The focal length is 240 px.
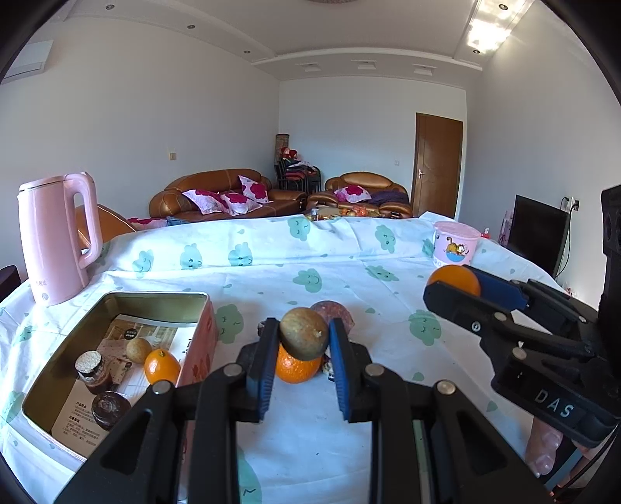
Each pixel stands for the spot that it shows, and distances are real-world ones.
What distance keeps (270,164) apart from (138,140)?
2.662 meters

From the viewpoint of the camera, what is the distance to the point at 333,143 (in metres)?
3.919

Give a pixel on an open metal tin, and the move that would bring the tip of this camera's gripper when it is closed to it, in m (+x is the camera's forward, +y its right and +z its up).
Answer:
[194,299], offset (0.105, -0.118, -0.002)

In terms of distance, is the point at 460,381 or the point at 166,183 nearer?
the point at 460,381

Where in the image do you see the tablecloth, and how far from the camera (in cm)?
[271, 278], 36.7 cm

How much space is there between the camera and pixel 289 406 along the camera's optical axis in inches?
6.59

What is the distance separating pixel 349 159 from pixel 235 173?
211.5 centimetres

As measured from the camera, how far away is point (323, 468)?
0.117 meters

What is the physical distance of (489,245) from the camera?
410mm

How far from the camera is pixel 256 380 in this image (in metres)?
0.074

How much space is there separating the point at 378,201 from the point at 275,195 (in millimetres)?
1514

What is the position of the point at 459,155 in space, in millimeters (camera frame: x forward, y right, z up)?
(3207, 2759, 1946)

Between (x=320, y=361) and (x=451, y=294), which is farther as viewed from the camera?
(x=320, y=361)

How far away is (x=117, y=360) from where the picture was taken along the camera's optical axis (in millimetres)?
180

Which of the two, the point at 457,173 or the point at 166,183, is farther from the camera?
the point at 457,173

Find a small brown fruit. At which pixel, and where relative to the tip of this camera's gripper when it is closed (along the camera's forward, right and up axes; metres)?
(138,350), offset (0.048, -0.160, -0.047)

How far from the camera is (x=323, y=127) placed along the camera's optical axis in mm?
3867

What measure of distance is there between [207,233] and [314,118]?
4.400 m

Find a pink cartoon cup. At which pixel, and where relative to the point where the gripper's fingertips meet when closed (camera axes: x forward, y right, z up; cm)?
[453,244], offset (25.0, 27.9, 7.3)

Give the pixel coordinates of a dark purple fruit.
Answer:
[333,312]

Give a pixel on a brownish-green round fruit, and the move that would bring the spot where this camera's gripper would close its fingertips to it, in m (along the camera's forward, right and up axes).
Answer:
(304, 335), offset (-0.024, 0.001, 0.002)

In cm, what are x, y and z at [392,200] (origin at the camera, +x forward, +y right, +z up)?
(327.1, 131.3, 97.1)

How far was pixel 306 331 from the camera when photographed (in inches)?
4.24
